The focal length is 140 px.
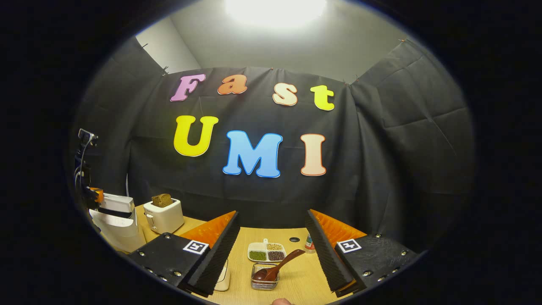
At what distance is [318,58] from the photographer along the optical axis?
1437 millimetres

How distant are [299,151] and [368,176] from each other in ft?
1.478

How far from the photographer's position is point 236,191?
768 millimetres

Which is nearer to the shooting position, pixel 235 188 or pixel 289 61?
pixel 235 188

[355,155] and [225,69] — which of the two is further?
[225,69]

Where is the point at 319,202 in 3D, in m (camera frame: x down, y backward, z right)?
(0.337, -0.769, 0.303)

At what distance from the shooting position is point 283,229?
68.0 centimetres

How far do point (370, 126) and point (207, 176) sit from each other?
1.097m

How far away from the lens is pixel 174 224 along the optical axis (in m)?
0.466

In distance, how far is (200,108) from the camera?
823mm

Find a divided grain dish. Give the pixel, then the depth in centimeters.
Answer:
[267,252], 43.2 centimeters

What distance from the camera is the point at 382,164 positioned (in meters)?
0.558

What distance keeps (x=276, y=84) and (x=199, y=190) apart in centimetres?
101.5

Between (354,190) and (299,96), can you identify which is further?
(299,96)

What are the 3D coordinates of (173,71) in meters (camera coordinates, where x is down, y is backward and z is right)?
(-1.366, -1.184, -1.410)

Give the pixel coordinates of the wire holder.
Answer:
[263, 281]

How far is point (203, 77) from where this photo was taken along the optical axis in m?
0.860

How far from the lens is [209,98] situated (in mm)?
841

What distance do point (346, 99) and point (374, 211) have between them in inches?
36.08
